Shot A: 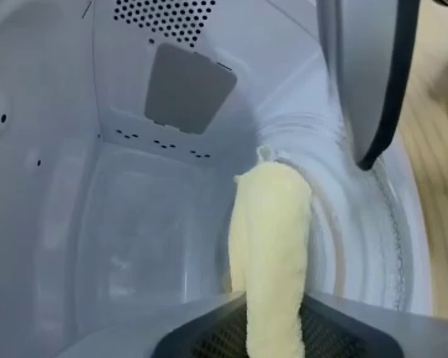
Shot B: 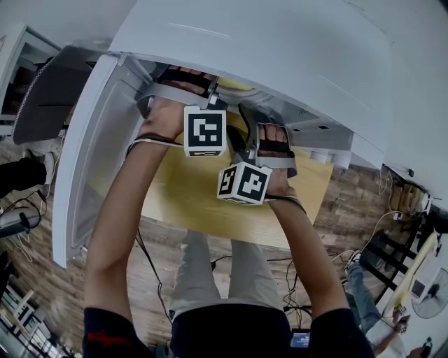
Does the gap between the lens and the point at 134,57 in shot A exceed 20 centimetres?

Nope

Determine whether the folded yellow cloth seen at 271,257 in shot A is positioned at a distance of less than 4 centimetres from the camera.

Nope

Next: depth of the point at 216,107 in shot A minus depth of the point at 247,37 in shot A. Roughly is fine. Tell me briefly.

Around 7 centimetres, I think.

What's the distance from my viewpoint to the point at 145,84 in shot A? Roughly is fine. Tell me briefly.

17 centimetres or so.

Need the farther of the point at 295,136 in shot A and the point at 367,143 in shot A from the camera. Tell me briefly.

The point at 295,136 in shot A is further.

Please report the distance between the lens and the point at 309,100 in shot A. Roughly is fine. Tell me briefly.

The depth is 14 centimetres.

